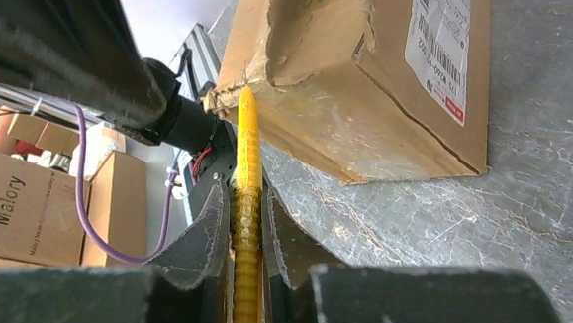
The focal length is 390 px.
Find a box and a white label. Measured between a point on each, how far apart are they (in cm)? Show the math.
Box: at (358, 43), depth ~ 16.0 cm
White label: at (437, 43), depth ~ 20.3 cm
Gap across the image ~ 5.5 cm
Depth gap = 20.3 - 16.0 = 4.3 cm
Total distance = sqrt(gap across the image**2 + depth gap**2) = sqrt(5.5**2 + 4.3**2) = 7.0 cm
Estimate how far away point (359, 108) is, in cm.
19.2
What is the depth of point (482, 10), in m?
0.26
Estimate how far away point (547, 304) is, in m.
0.03
